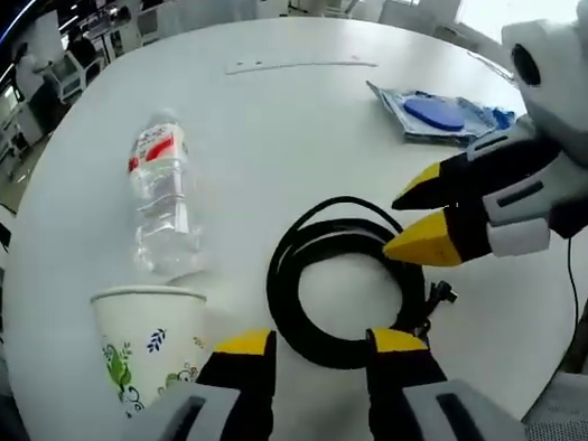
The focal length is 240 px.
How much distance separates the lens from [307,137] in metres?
0.235

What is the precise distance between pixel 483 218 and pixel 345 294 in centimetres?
9.9

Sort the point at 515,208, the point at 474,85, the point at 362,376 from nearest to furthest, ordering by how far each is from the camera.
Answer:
the point at 515,208, the point at 362,376, the point at 474,85

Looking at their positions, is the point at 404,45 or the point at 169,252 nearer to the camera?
the point at 169,252

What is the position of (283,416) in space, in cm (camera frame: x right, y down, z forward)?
(-1.0, 11.9, 10.7)

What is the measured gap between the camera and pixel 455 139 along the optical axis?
0.807 feet

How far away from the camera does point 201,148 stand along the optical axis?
8.87 inches

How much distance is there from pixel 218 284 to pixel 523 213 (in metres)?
0.181

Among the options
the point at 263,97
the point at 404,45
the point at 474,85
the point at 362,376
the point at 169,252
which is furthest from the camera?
the point at 404,45

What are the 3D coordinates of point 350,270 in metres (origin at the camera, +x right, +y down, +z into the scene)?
(0.039, 0.035, 0.160)

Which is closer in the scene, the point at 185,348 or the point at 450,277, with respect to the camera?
the point at 185,348

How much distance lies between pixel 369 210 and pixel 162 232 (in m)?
0.155

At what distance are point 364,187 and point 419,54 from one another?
2.071 ft

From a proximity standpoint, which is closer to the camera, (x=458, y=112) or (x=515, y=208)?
(x=515, y=208)

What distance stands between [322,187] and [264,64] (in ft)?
0.986

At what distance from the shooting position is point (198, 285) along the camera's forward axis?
0.498 ft

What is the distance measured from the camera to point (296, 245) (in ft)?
0.535

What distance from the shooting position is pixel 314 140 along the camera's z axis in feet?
0.761

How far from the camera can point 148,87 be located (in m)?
0.328

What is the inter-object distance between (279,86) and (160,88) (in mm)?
218

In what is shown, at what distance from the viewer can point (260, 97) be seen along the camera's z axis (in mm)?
280

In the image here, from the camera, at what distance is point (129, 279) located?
0.151 m

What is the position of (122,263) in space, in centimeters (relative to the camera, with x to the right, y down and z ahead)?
(-14.5, 3.4, 15.7)
